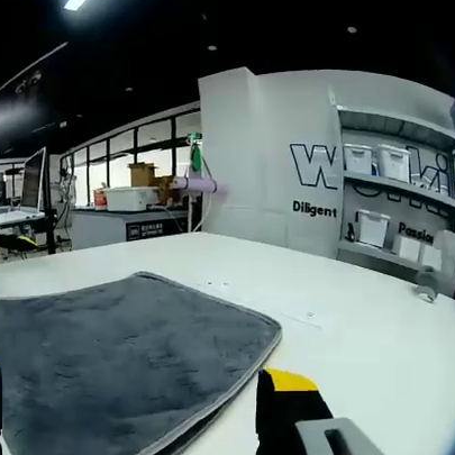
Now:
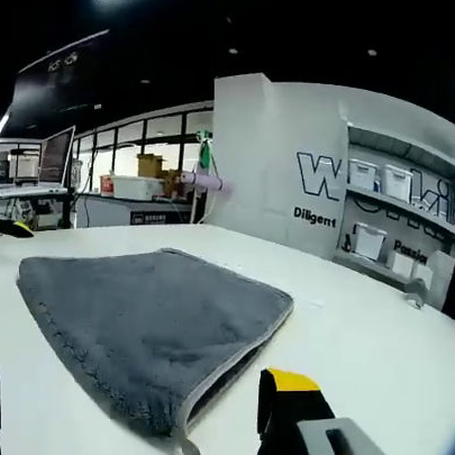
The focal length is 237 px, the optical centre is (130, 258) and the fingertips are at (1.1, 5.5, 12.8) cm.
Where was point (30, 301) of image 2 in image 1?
out of view
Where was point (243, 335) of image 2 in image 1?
[202, 391]
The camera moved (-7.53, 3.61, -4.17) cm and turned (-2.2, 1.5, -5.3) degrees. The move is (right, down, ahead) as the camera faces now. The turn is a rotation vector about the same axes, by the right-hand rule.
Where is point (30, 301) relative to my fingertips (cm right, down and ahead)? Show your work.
In image 1: out of view, so can't triangulate
Depth by eye: about 28.4 cm
Right of the camera: about -12.9 cm
Down from the camera: about 5.6 cm
Offset = (right, down, depth) - fingertips = (-12.9, 5.6, 28.4) - (1.1, 5.5, 12.8) = (-14.0, 0.1, 15.6) cm
If I closed now, would that point be between the fingertips? no
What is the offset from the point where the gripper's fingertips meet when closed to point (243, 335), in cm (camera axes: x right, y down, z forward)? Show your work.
In image 1: (202, 391)
Lens distortion: too large to triangulate
Depth by eye: about 24.0 cm
Right of the camera: about 12.9 cm
Down from the camera: about 8.9 cm
Offset = (right, down, depth) - fingertips = (12.9, 8.9, 24.0) - (1.1, 5.5, 12.8) = (11.8, 3.4, 11.2) cm
If I closed now, would that point be between the fingertips? no
